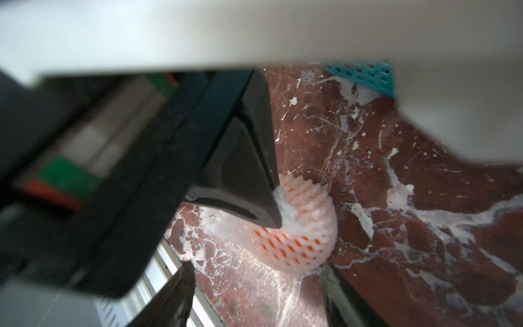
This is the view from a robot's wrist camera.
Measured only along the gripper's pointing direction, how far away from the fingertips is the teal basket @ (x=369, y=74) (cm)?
10.6
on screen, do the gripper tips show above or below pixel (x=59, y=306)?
above
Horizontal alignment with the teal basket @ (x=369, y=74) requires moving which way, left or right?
right
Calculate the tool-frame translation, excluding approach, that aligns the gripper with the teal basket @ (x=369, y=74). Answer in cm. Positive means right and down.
[9.3, -8.2]
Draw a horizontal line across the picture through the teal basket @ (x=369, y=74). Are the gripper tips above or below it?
below
